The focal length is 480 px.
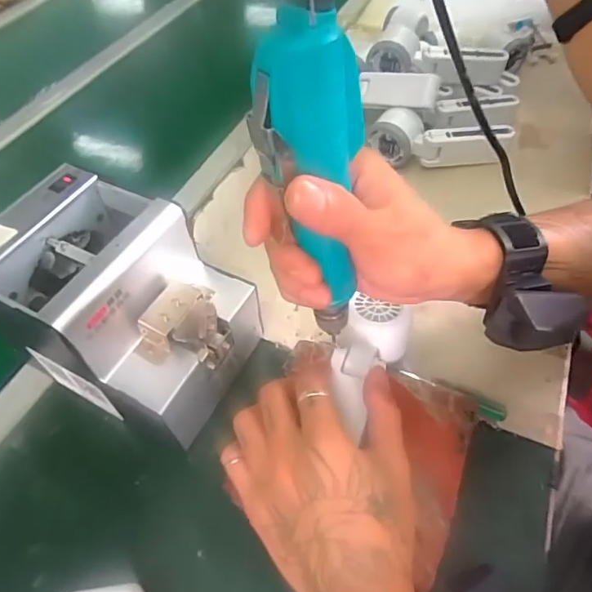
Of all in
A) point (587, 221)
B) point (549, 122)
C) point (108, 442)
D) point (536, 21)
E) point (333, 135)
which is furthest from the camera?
point (536, 21)

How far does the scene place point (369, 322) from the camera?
36.4 cm

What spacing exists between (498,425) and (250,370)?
0.208 m

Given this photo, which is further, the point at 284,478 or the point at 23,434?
the point at 23,434

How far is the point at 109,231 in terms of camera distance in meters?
0.399

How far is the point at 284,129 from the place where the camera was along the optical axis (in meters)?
0.195

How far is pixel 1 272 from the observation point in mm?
332

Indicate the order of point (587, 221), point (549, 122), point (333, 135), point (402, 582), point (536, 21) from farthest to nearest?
point (536, 21)
point (549, 122)
point (587, 221)
point (402, 582)
point (333, 135)

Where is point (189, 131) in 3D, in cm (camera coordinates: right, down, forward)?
(-25.2, -38.9, 109.8)

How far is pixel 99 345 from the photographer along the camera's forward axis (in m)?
0.346

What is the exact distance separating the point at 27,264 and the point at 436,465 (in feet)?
1.060

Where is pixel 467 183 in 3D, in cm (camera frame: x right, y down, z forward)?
(20.7, -13.7, 57.0)

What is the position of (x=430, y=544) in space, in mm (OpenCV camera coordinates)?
(83, 152, 306)

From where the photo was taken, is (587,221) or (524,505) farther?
(524,505)

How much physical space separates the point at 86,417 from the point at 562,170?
571mm

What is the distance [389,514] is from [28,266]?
29.6cm

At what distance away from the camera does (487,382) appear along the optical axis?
404 millimetres

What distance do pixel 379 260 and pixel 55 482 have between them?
0.310 meters

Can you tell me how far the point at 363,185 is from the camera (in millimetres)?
249

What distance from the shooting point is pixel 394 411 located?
1.035 feet

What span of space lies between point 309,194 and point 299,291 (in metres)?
0.071

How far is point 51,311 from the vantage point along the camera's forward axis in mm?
296

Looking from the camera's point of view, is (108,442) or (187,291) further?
(108,442)
